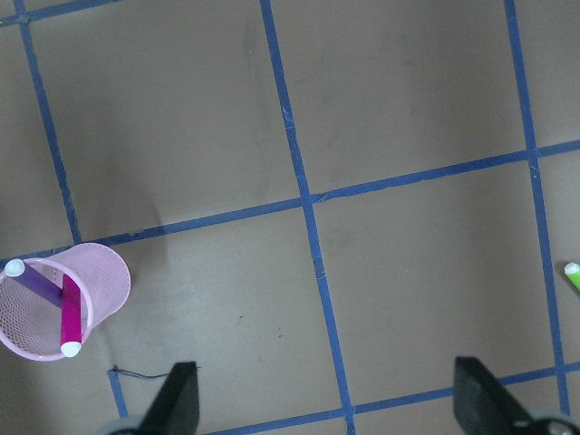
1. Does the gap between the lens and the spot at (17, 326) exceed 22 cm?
yes
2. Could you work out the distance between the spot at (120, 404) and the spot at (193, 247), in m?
About 0.198 m.
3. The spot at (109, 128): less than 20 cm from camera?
no
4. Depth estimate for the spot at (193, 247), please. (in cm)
It's about 44.9 cm away.
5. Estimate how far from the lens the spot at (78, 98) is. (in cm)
It's roughly 43.1 cm from the lens.
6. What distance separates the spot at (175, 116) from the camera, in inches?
Its depth is about 17.0 in.
